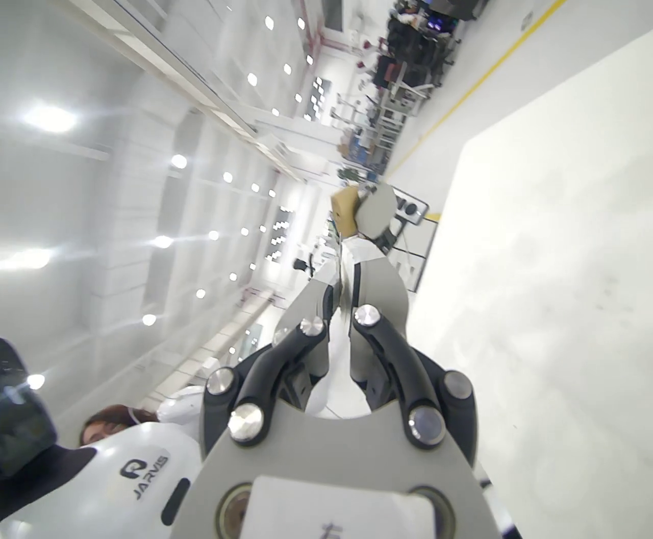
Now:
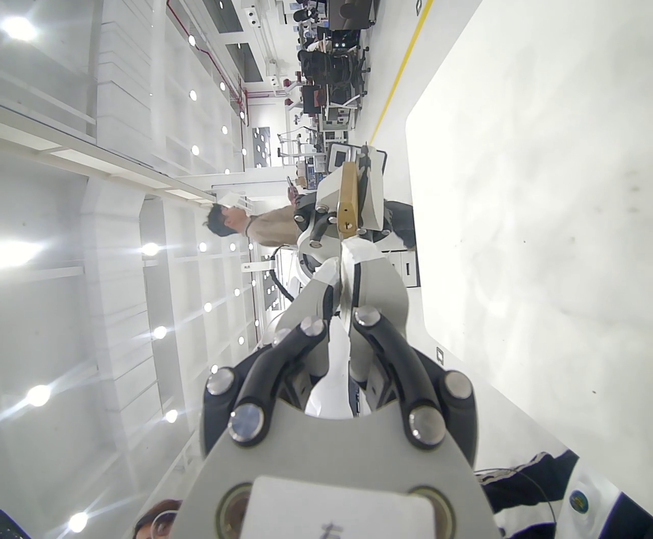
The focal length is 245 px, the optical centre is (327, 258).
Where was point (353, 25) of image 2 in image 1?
[454, 12]
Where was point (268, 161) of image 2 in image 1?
[318, 116]
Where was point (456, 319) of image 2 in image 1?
[430, 329]
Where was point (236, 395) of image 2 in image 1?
on the gripper
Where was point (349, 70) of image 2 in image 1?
[433, 56]
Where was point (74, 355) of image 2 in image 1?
[79, 234]
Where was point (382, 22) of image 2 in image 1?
[484, 21]
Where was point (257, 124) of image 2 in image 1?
[321, 75]
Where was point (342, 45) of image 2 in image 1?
[436, 27]
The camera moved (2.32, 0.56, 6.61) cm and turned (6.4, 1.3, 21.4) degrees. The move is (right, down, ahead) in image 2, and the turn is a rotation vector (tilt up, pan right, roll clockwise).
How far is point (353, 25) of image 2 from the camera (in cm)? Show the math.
In image 1: (454, 12)
Lens distortion: too large to triangulate
Estimated depth: about 329.5 cm
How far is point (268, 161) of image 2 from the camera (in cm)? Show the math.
In image 1: (318, 116)
Lens distortion: small
Without the rotation = (318, 116) rotated by (-6.4, -1.3, -21.4) degrees = (269, 163)
Disparity in y = 163 - 161 = 2 px, too small to triangulate
Estimated depth: about 668.5 cm
